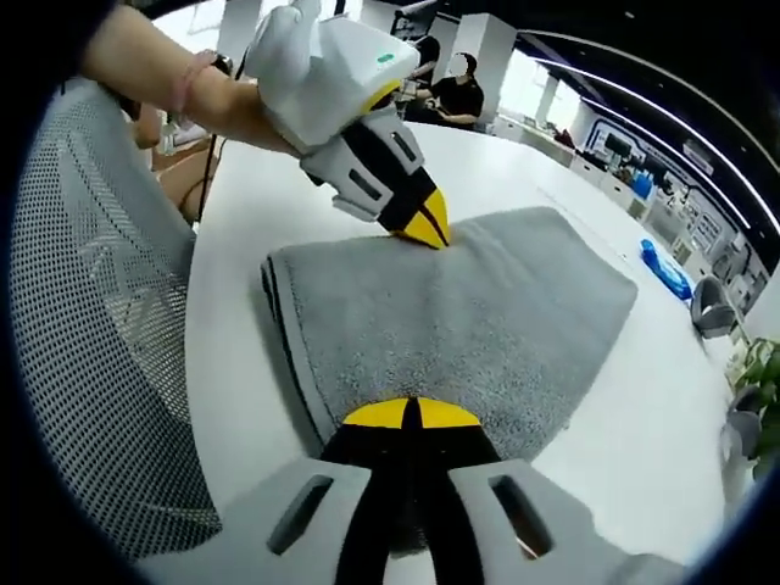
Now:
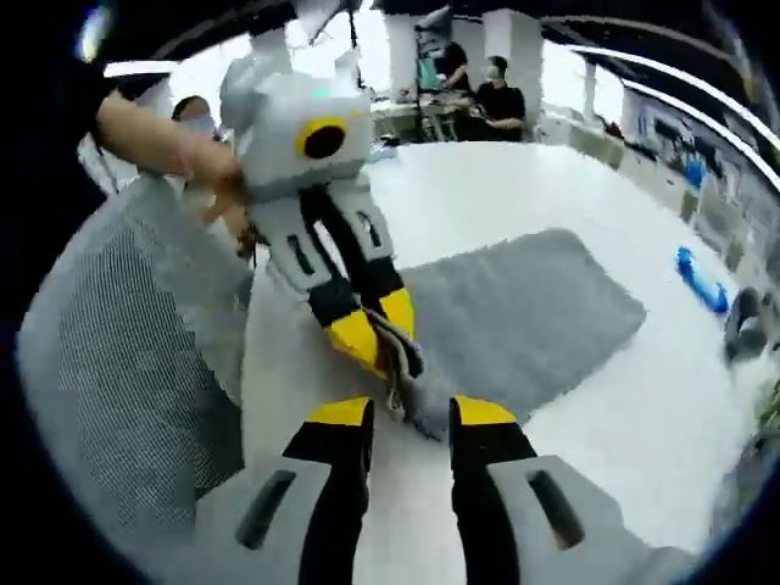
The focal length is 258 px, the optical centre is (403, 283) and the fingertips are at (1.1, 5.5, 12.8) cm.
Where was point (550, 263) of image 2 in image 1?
[545, 237]
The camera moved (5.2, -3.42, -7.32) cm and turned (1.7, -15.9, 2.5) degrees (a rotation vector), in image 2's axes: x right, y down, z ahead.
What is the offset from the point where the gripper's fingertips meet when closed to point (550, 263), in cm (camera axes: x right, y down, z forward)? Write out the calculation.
Match in image 1: (545, 237)
Lens distortion: noticeable, but triangulation still works here
Corrected for the turn = (545, 237) rotated by (-1.7, 15.9, -2.5) degrees = (654, 226)
Shift in x = 654 − 550 = 104 px
Pixels from centre = 654 − 403 = 251 px
Depth = (focal length × move right − pixels from centre × move ahead) ÷ shift = (258 × 5.2 − 251 × (-7.32)) ÷ 104 = (1341.6 − (-1837.32)) ÷ 104 = 3178.92 ÷ 104 = 30.6 cm
Right of the camera ≈ 19.7 cm
Down from the camera ≈ -2.7 cm
Offset = (right, down, depth) − fingertips = (19.7, -2.7, 30.6) − (1.1, 5.5, 12.8) = (18.6, -8.2, 17.8) cm
Between the fingers? no
